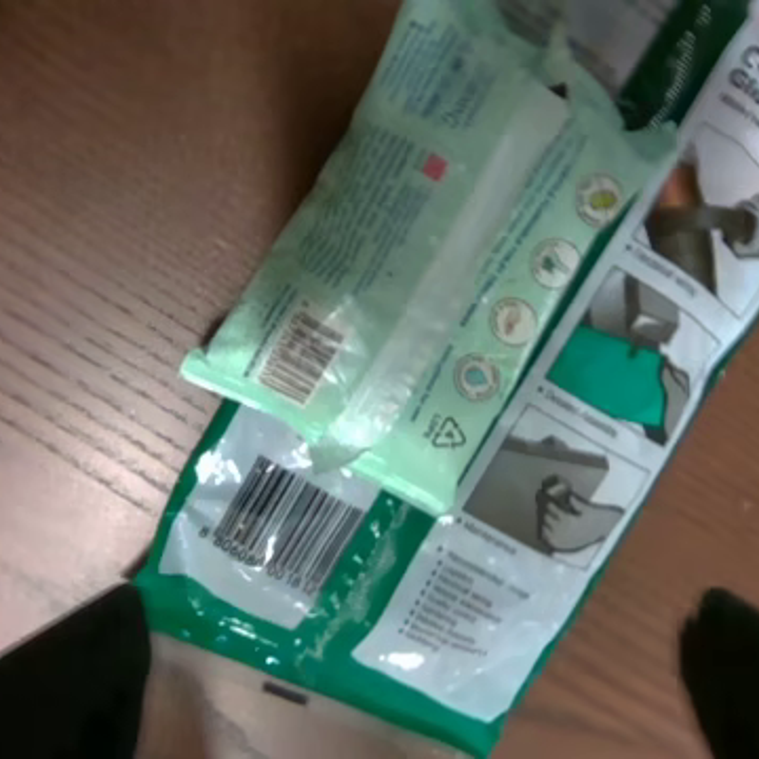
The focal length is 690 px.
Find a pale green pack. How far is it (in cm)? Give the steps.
Location: (380, 329)
Opposite edges: (320, 175), (548, 317)
Span in pixels = √((548 − 320)² + (317 − 175)²) = 269 px
True span ≈ 6.9 cm
Distance from the camera = focal length × true span ÷ span in pixels = 690 × 6.9 ÷ 269 = 17.7 cm
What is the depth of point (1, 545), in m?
0.20
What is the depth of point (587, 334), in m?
0.20
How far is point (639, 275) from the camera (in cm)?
20.0
